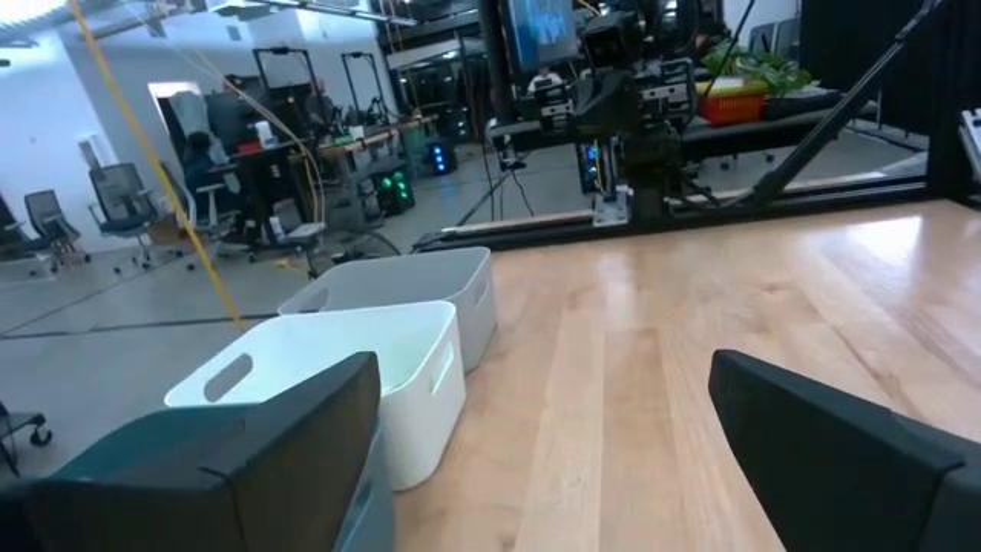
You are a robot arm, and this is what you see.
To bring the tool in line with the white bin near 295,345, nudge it left.
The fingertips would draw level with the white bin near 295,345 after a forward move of 311 millimeters.
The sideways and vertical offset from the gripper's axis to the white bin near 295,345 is 195 millimeters left and 156 millimeters down.
